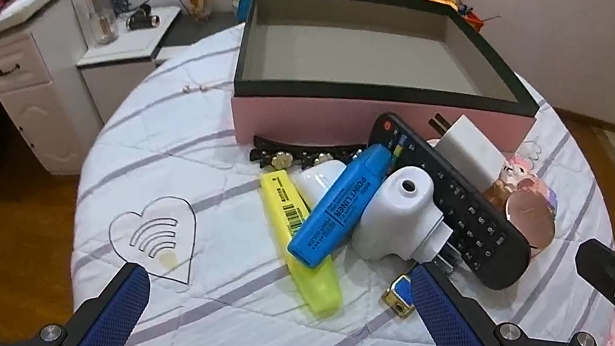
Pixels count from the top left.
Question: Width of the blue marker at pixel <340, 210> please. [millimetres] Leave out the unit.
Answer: 26

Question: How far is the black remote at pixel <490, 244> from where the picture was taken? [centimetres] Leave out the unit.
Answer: 15.7

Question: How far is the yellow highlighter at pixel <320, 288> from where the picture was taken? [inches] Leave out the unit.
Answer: 6.8

